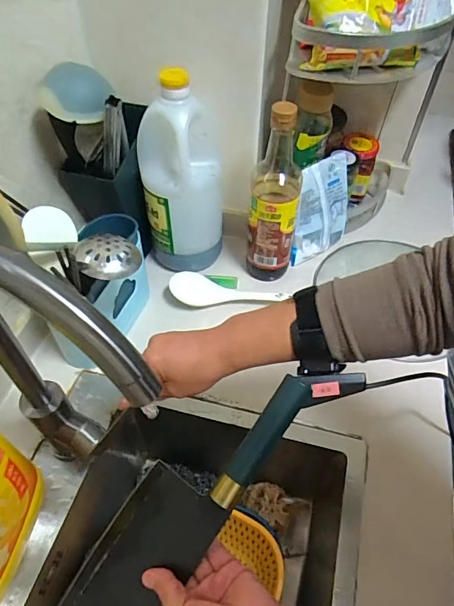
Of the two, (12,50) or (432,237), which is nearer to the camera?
(12,50)

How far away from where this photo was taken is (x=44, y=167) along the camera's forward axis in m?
0.603

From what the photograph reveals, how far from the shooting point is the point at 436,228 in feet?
3.516

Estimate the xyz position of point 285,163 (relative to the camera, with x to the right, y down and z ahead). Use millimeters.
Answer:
(85, -198, 639)

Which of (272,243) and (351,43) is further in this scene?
(272,243)

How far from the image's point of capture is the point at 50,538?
0.477 m

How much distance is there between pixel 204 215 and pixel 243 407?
28.6 cm

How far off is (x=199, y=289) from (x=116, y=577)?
0.425m

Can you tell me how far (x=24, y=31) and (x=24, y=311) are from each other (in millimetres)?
333

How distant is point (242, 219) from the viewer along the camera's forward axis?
0.780m

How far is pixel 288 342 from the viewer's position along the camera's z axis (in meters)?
0.382

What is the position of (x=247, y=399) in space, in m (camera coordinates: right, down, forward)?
(0.029, 0.134, 0.583)

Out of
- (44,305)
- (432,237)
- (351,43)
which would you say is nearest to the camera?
(44,305)

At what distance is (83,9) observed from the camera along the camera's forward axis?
2.104 feet

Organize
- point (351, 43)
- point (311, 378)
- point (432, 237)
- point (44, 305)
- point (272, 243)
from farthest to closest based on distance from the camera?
point (432, 237), point (272, 243), point (351, 43), point (311, 378), point (44, 305)

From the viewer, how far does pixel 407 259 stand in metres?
0.349

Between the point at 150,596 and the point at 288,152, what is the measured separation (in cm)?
55.4

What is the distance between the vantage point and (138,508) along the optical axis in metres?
0.357

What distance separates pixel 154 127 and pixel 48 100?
0.454ft

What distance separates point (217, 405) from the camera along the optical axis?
0.581 meters

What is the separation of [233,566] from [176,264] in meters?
0.505

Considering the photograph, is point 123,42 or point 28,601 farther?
point 123,42

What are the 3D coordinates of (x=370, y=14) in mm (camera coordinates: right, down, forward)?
(184, -363, 576)
